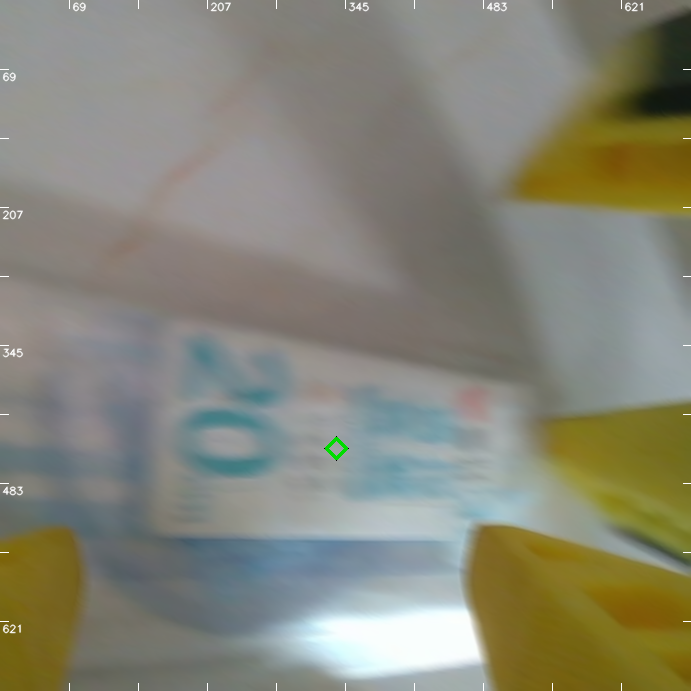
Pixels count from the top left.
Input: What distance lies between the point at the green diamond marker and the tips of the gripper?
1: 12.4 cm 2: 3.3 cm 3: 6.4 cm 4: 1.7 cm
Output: 3
